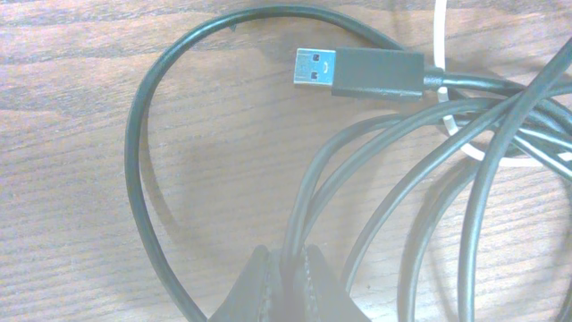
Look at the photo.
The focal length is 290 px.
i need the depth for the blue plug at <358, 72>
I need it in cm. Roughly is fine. 10 cm
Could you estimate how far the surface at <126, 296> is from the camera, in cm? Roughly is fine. 11 cm
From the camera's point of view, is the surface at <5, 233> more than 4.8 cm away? yep
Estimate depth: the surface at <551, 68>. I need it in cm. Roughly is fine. 9 cm
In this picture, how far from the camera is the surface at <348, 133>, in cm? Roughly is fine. 10 cm
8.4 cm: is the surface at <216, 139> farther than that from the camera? yep
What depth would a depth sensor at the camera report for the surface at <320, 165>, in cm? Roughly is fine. 10 cm
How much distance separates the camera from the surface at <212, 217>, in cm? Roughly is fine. 11 cm
